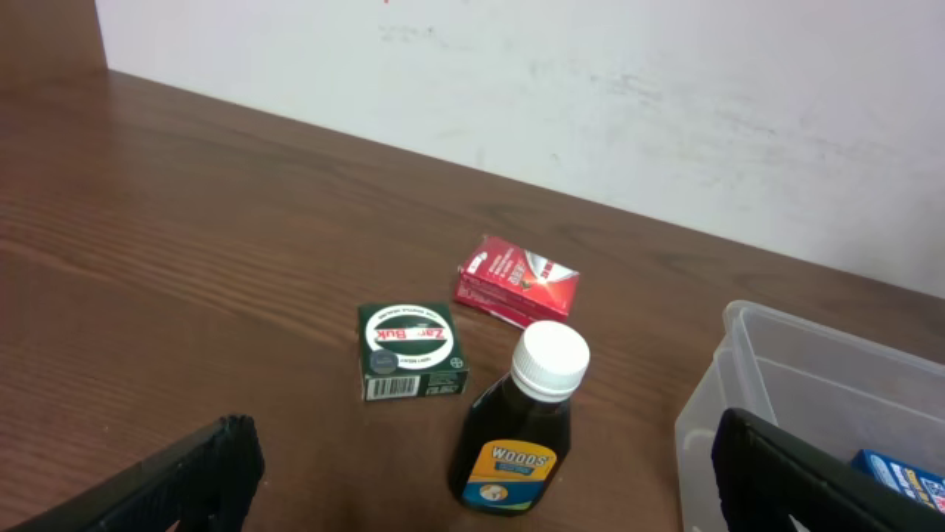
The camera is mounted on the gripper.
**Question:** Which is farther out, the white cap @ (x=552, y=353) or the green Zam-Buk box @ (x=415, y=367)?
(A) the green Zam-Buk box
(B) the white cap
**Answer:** A

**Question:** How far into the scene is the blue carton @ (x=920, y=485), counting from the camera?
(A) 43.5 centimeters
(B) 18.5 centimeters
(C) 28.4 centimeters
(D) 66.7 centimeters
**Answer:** C

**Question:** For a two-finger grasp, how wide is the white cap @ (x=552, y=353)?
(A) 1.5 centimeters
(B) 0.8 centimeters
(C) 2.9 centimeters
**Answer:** C

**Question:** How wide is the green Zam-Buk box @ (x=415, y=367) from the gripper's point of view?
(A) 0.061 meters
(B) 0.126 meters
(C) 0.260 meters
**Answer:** A

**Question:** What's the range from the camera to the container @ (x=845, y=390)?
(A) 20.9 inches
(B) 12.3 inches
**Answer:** B

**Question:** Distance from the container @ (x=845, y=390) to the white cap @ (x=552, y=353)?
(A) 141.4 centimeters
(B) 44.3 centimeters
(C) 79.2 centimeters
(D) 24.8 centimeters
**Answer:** D

